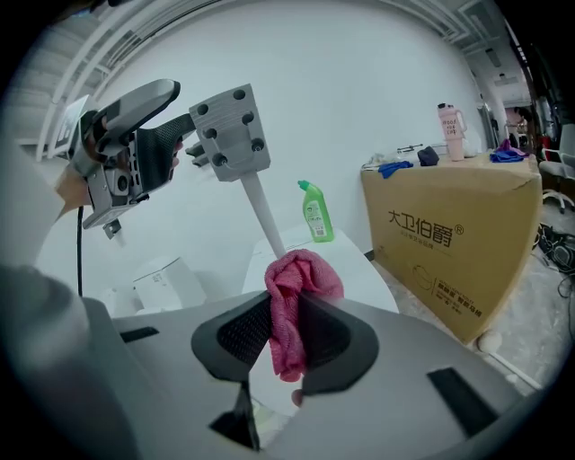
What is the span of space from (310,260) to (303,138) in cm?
72.9

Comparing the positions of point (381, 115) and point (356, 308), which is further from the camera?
point (381, 115)

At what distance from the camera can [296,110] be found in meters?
0.589

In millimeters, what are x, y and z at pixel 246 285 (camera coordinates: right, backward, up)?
(-130, -405, -184)

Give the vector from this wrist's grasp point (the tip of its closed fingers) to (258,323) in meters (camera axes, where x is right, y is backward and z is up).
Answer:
(-0.014, 0.023, -0.015)

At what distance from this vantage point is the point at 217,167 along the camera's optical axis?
117 mm

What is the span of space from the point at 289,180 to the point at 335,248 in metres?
0.443

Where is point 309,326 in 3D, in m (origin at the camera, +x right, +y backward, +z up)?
(0.016, -0.086, -0.073)

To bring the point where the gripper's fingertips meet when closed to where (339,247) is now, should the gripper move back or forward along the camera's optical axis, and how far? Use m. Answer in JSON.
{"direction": "forward", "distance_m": 0.323}

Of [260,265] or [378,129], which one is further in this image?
[378,129]

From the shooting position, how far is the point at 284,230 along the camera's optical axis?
77.7cm

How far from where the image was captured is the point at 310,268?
0.107 m

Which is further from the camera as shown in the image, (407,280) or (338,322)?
(407,280)

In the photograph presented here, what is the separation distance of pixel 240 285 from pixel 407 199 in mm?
1048

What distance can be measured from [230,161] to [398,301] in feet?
3.025

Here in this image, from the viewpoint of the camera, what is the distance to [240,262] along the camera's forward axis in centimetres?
81.1

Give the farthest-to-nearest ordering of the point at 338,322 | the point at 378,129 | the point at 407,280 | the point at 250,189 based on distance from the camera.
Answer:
the point at 378,129 → the point at 407,280 → the point at 250,189 → the point at 338,322

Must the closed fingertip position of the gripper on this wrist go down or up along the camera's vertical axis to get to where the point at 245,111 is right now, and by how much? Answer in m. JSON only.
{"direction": "up", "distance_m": 0.161}

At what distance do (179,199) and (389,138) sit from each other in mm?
1343

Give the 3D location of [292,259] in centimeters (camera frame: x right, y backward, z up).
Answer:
(0.4, -10.8, -2.5)

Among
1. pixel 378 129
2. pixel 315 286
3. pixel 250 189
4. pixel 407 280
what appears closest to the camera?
pixel 315 286

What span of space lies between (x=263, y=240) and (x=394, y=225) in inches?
26.43

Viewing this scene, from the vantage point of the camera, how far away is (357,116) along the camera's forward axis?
1.995 ft

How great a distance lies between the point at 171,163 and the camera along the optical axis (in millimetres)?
136

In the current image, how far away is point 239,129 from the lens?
0.351ft

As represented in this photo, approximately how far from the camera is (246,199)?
703 mm

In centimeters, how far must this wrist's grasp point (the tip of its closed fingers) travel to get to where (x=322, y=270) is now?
4.0
